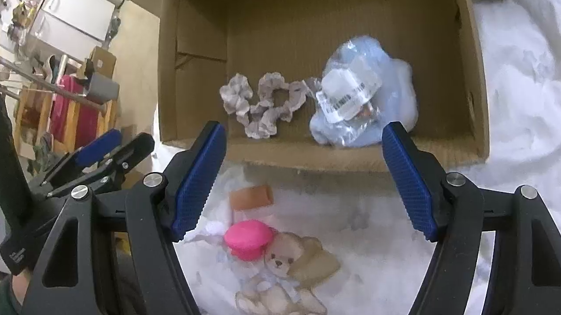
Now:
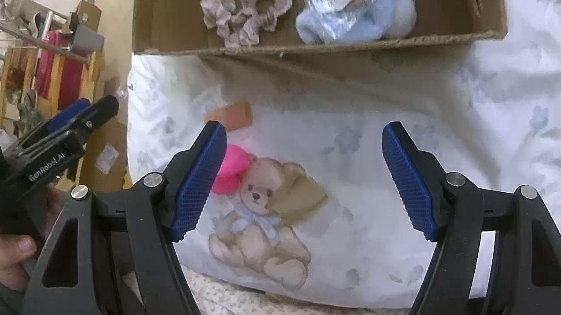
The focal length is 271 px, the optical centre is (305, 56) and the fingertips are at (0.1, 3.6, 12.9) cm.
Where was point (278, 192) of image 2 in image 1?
[299, 261]
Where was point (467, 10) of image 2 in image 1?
[466, 105]
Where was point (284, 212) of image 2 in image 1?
[304, 277]
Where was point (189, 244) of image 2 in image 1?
[216, 299]
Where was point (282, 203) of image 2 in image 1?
[302, 270]
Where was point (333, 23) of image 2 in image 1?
[342, 132]
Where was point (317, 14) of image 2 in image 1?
[328, 124]
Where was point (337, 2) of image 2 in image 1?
[345, 113]
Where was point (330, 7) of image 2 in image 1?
[340, 117]
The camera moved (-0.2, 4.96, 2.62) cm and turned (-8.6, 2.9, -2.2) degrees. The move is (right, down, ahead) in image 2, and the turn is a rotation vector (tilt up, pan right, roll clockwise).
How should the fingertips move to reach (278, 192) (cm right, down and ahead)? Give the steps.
In image 1: (299, 261)
Lens distortion: too large to triangulate
Depth ≈ 20.3 cm
Right of the camera ≈ -2.2 cm
Down from the camera ≈ 11.3 cm
From the fingertips = (right, down, depth) − fingertips = (-2.2, 11.3, 20.3) − (0.1, 3.6, 12.9) = (-2.3, 7.7, 7.4) cm
If I closed now, would that point be between the fingertips? no
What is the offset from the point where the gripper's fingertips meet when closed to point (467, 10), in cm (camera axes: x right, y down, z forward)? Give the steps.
In image 1: (466, 105)
Lens distortion: too large to triangulate
Depth ≈ 17.9 cm
Right of the camera ≈ 12.4 cm
Down from the camera ≈ -3.5 cm
From the fingertips = (right, down, depth) − fingertips = (12.4, -3.5, 17.9) − (0.1, 3.6, 12.9) = (12.3, -7.1, 5.0) cm
If I closed now, would that point be between the fingertips? no
